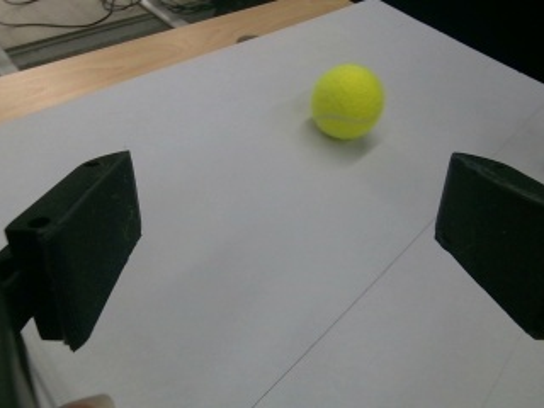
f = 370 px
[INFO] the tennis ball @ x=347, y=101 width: 0.063 m
